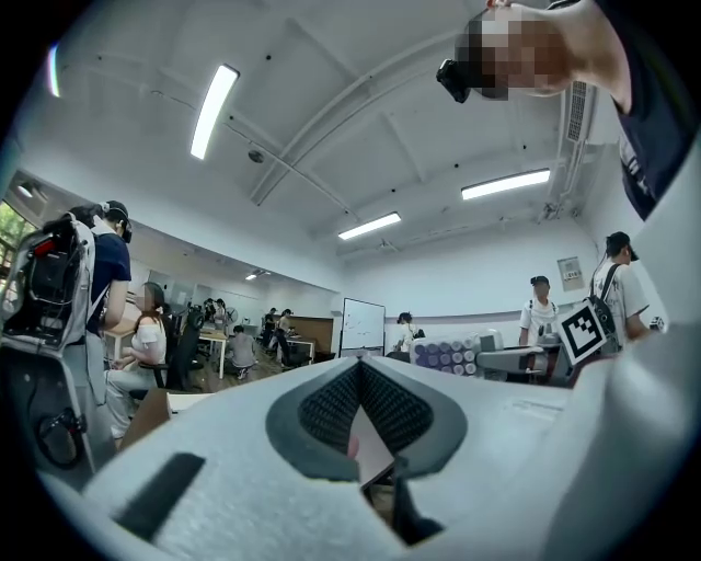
Prompt: does the spot at pixel column 472, row 170 exceed 4m in distance from the camera
Response: Nope

Prompt: Who is nearer to the camera, the spot at pixel column 438, row 279 or the spot at pixel column 429, row 194?
Response: The spot at pixel column 429, row 194

Prompt: Give the depth of the spot at pixel column 443, row 286 relative to the camera.
Response: 2.97m

Prompt: Okay, the spot at pixel column 202, row 261 versus the spot at pixel column 337, row 129: which one's closer to the camera?
Response: The spot at pixel column 337, row 129

Prompt: Estimate how far from the lens the spot at pixel column 239, row 290 is.
Response: 4.66m

